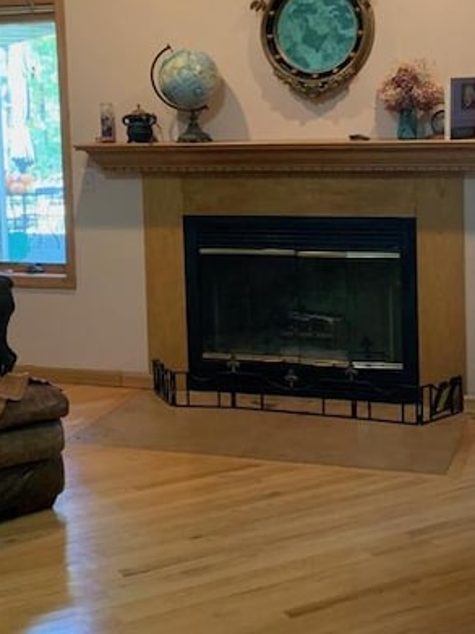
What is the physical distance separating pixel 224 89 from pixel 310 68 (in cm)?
47

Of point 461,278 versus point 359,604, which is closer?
point 359,604

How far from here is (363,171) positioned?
15.4ft

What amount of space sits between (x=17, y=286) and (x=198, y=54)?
170 cm

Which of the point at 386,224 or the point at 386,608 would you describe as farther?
the point at 386,224

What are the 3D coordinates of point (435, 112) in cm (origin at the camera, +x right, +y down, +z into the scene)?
(95, -98, 456)

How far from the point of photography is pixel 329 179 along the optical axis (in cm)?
480

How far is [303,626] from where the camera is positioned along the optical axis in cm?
287

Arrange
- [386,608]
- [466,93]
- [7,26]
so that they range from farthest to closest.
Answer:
[7,26] → [466,93] → [386,608]

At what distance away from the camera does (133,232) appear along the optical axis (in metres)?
5.22

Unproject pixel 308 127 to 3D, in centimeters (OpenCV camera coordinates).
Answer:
(36, -96, 484)

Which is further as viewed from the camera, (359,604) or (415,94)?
(415,94)

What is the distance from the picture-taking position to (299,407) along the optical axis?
4926mm

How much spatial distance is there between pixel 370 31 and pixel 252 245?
1.24 m

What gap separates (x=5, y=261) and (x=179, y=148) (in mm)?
1404

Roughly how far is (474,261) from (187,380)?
5.30 feet

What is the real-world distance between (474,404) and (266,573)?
1.96 metres

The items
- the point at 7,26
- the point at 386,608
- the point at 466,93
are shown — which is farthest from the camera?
the point at 7,26

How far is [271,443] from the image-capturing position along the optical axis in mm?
4422

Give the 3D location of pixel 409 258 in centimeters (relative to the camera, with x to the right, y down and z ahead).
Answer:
(85, -29, 478)

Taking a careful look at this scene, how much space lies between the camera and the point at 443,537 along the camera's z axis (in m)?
3.41

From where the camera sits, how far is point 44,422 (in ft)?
12.1

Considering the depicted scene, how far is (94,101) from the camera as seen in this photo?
516 cm
